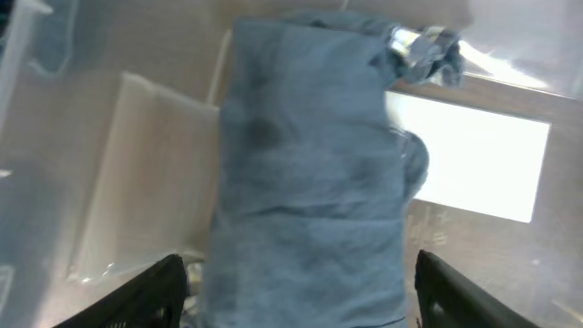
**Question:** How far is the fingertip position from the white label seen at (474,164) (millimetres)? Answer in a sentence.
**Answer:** Right now, the white label seen at (474,164) is 190 millimetres from the gripper tips.

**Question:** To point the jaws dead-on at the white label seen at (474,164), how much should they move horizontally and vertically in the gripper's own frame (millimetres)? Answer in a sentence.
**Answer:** To line the gripper up with the white label seen at (474,164) in its own frame, it should move 138 millimetres right and 21 millimetres down.

